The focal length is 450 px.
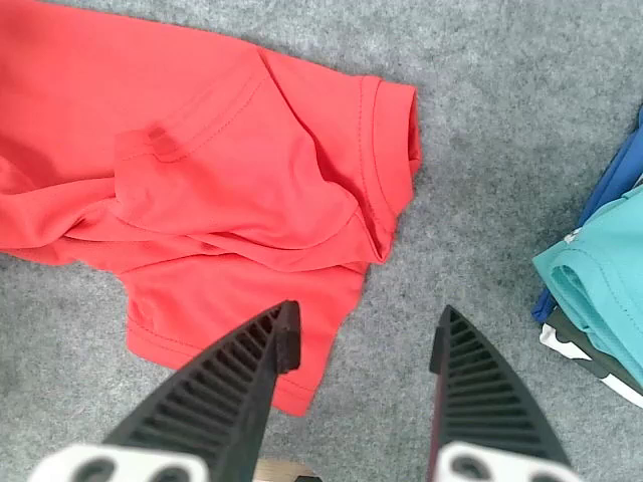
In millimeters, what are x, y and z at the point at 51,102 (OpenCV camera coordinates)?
(-150, -74, 243)

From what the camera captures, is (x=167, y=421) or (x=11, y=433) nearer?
(x=167, y=421)

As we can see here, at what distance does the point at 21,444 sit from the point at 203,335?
0.122 metres

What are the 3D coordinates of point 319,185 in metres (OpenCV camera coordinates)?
(-0.006, -0.029, 0.231)

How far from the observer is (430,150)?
256 mm

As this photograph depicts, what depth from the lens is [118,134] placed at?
0.800 feet

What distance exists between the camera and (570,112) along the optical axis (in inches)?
10.22

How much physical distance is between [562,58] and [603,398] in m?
0.202

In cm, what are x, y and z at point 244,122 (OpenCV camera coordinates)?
(-4.5, -6.2, 23.6)

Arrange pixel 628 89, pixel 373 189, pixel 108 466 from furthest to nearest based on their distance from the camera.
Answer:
1. pixel 628 89
2. pixel 373 189
3. pixel 108 466

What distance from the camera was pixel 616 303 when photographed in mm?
209

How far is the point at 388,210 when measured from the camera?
0.779ft

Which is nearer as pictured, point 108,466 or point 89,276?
point 108,466

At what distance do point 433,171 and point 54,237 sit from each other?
7.90 inches

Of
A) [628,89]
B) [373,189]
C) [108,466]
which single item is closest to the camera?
[108,466]

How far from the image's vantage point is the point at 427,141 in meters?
0.256

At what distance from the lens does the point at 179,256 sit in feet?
0.806

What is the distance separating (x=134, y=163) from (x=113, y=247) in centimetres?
4.6

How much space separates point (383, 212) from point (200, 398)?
16.1 centimetres

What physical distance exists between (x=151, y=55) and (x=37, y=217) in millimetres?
102

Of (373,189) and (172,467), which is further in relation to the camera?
(373,189)

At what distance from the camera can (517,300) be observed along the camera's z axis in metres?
0.266

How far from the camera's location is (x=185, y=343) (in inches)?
9.79
